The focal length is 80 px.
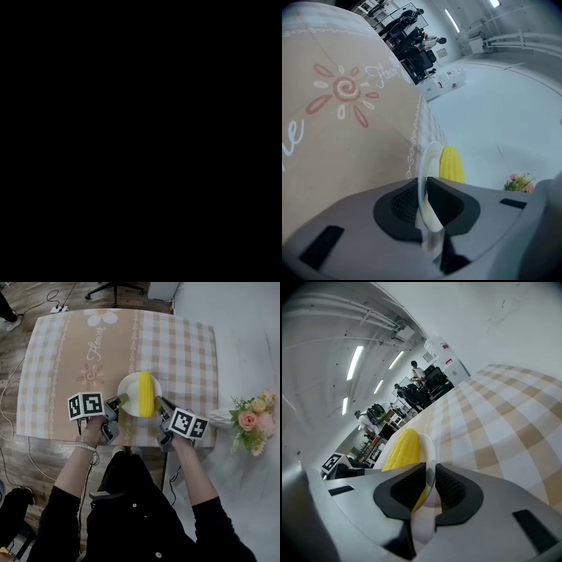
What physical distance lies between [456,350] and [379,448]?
4626mm

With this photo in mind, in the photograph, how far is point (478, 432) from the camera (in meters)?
0.126

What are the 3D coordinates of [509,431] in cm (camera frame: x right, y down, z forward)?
(12.4, 1.5, 8.0)

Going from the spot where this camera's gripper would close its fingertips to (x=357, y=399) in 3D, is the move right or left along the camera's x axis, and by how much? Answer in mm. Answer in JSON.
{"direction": "left", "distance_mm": 3183}

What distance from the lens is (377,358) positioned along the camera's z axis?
2558mm

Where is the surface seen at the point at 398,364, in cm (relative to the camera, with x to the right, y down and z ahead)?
(-121.2, -276.2, 348.8)

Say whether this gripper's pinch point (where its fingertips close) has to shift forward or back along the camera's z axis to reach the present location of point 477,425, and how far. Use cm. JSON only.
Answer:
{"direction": "forward", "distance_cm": 3.1}

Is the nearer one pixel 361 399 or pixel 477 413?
pixel 477 413

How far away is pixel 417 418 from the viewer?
49.6 centimetres

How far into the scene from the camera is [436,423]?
0.267 metres

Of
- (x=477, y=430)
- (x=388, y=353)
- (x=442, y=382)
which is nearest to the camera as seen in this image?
(x=477, y=430)

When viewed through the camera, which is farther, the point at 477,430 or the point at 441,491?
the point at 477,430

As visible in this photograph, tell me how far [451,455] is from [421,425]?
0.761ft

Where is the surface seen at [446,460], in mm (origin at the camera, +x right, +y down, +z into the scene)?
(45, 71, 141)

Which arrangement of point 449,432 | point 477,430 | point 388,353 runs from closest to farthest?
point 477,430 → point 449,432 → point 388,353

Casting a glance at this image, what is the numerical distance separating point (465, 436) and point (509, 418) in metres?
0.086

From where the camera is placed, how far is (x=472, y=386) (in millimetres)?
253

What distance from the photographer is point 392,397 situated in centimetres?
406.4

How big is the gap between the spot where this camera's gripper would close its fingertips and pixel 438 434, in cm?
11.9

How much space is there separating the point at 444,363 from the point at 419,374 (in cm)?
142.1

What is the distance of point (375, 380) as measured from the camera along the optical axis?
3.595 meters

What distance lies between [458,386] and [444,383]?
1.807 m

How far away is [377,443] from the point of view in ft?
6.507

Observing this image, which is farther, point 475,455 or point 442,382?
point 442,382

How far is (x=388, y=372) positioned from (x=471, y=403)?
178.98 inches

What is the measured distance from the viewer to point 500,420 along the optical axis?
102 mm

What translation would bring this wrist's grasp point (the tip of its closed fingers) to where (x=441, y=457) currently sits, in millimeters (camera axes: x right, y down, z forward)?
(31, 20, 49)
